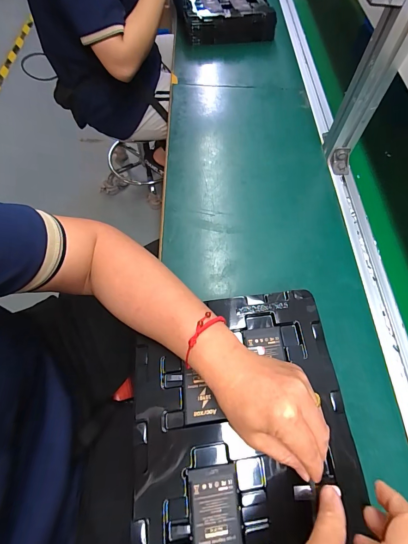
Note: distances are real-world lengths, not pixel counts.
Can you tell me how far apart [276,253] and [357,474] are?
270 millimetres

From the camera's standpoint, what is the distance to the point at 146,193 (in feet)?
4.312

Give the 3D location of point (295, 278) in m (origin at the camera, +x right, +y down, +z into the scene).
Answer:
(0.136, 0.006, 0.438)

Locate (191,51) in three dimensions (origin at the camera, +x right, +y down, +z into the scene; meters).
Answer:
(-0.031, -0.545, 0.689)

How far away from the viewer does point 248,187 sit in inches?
20.06

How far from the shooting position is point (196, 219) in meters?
0.479

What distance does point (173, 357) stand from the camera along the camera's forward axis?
36.3 cm

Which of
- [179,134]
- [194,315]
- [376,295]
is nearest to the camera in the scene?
[194,315]

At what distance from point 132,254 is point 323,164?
1.323 ft

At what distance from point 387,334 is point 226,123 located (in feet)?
1.527

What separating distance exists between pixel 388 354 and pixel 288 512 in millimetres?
219

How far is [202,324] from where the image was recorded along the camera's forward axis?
1.026ft

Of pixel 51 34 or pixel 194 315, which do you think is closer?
pixel 194 315

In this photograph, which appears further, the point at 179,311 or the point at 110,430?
the point at 110,430

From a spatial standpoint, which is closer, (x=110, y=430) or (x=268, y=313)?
(x=268, y=313)

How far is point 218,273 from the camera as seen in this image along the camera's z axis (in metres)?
0.443

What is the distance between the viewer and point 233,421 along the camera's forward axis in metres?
0.280

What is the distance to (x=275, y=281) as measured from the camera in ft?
1.432

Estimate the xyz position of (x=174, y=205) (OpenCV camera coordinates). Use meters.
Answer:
(-0.046, -0.111, 0.487)

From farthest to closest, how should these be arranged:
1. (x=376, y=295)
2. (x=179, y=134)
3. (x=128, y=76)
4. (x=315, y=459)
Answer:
(x=128, y=76), (x=179, y=134), (x=376, y=295), (x=315, y=459)

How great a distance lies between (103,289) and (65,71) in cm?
79.7

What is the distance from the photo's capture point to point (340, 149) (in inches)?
19.75

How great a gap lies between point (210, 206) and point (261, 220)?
0.285ft
